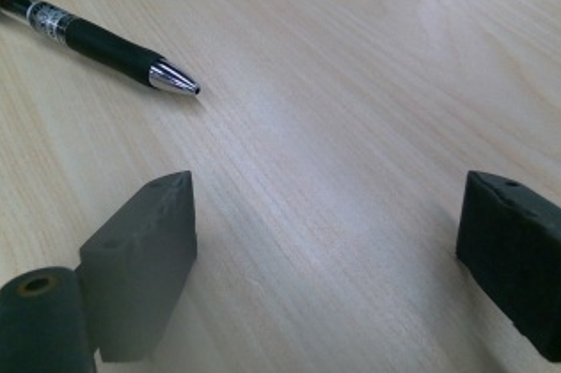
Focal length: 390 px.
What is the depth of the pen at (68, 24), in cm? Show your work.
Actual size ≈ 1.0 cm
Endpoints: (61, 41), (73, 16)
Size in pixels = √((73 − 61)² + (41 − 16)²) = 28 px
Distance = focal length × actual size ÷ size in pixels = 390 × 1.0 ÷ 28 = 13.9 cm
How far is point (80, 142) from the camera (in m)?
0.123
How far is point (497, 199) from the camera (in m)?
0.077
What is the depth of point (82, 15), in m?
0.154
